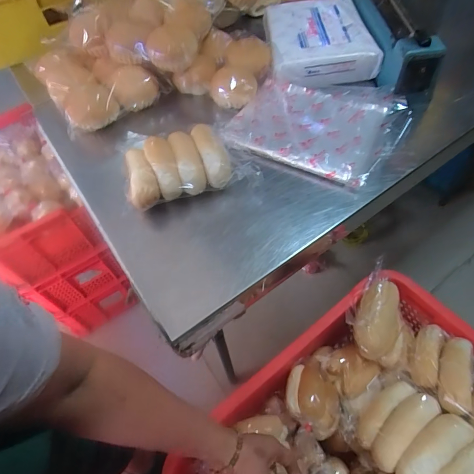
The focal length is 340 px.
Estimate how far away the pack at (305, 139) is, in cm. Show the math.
Edges: (221, 135), (411, 112)
True size ≈ 32.2 cm
Apparent size = sqrt((411 - 221)^2 + (135 - 112)^2) = 191 px
Distance = focal length * true size / apparent size = 340 * 32.2 / 191 = 57.3 cm
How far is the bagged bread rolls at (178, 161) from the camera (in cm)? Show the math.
Edges: (128, 179), (228, 152)
True size ≈ 15.7 cm
Apparent size = sqrt((228 - 128)^2 + (179 - 152)^2) = 104 px
Distance = focal length * true size / apparent size = 340 * 15.7 / 104 = 51.3 cm
